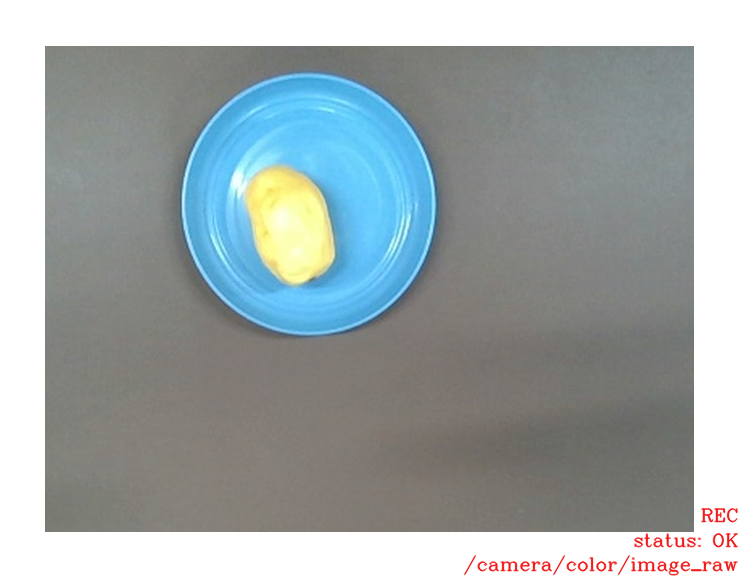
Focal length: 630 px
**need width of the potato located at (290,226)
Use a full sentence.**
To fit around the potato located at (290,226), the fingers should spread 2.3 inches.

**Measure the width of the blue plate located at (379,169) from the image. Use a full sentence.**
Measured across, the blue plate located at (379,169) comes to 7.9 inches.

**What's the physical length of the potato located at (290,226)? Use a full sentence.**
The longest measurement of the potato located at (290,226) is around 3.6 inches.

